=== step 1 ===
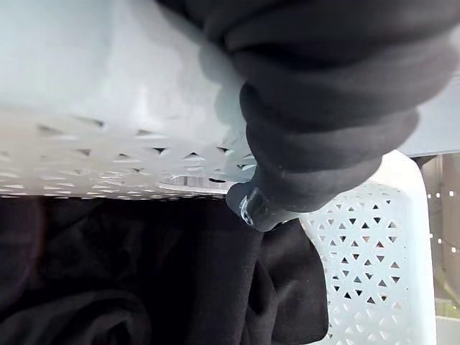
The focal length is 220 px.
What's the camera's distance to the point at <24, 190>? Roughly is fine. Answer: 13 centimeters.
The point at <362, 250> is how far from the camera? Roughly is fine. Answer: 20 centimeters.
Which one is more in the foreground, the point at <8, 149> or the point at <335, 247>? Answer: The point at <8, 149>.
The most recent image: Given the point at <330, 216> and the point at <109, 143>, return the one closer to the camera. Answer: The point at <109, 143>.
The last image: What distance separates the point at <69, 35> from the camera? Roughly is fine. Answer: 4 centimeters.
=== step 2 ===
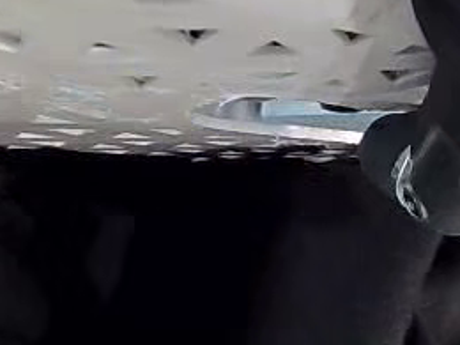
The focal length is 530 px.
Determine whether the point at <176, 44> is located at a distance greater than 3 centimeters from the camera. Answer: Yes.
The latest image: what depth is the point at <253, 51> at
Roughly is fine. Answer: 8 centimeters.
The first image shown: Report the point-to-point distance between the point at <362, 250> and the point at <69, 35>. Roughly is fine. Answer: 23 centimeters.
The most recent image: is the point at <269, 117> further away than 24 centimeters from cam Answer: No.
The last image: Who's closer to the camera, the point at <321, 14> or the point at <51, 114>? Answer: The point at <321, 14>.
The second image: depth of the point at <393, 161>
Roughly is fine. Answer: 10 centimeters.
